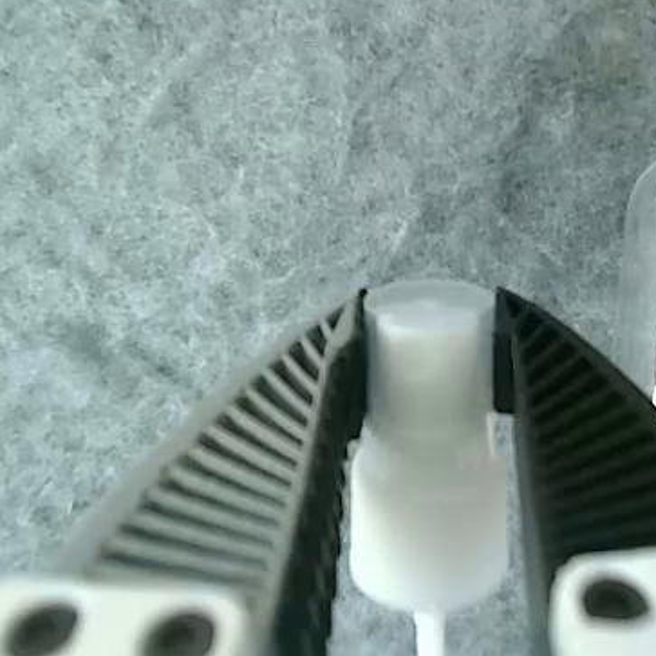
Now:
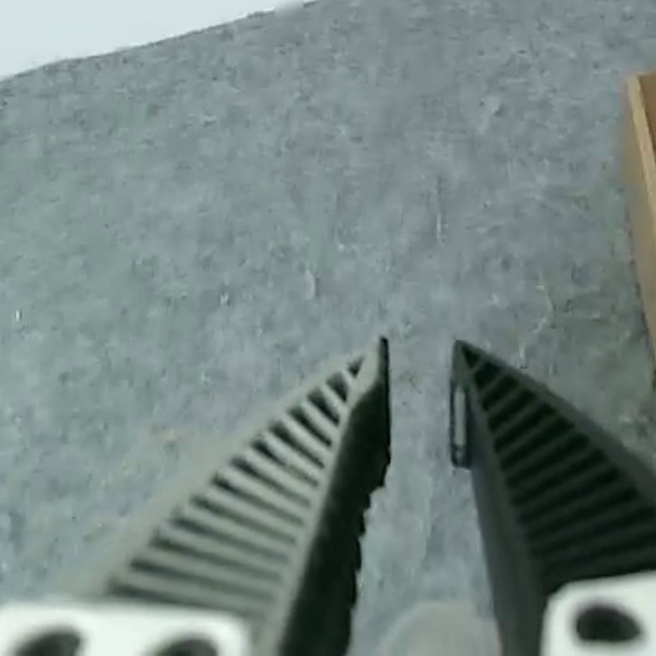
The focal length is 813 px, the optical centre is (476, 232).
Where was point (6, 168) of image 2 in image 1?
out of view
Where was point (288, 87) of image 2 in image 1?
out of view
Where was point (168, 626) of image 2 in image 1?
on the gripper
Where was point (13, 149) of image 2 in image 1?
out of view
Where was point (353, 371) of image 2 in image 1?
on the gripper
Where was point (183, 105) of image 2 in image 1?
out of view
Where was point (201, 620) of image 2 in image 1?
on the gripper
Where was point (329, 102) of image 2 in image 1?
out of view
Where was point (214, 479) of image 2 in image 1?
on the gripper
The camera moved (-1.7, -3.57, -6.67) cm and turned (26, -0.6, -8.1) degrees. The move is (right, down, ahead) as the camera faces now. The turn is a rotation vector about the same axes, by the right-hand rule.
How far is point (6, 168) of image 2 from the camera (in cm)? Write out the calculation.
Same point in image 1: out of view, so can't triangulate
Depth ≈ 37.1 cm
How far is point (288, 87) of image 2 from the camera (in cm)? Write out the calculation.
Same point in image 1: out of view, so can't triangulate
Depth ≈ 38.0 cm
